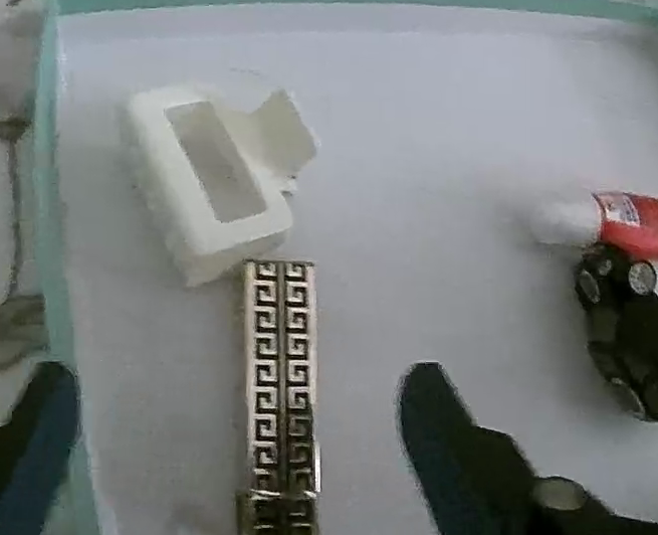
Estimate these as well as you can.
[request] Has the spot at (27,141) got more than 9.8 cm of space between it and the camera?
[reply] Yep
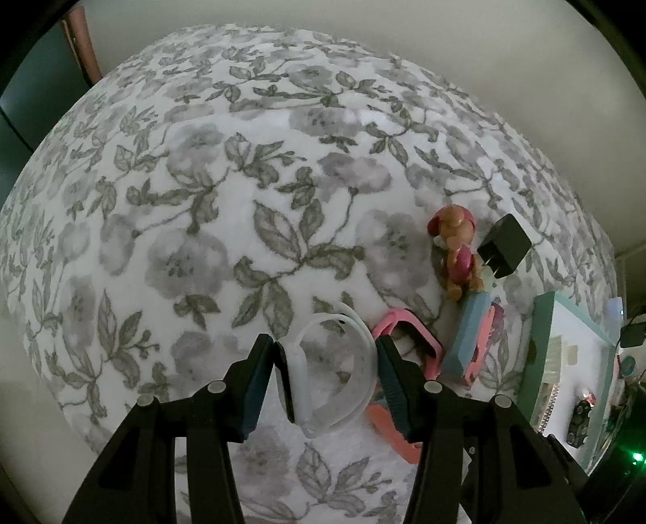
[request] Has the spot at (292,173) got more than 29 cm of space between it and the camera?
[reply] Nope
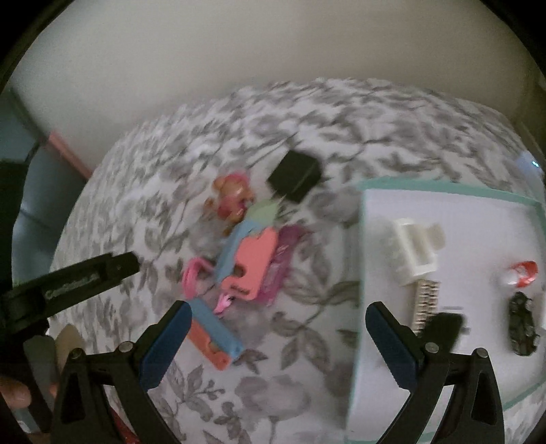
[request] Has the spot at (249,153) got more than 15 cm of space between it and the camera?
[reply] Yep
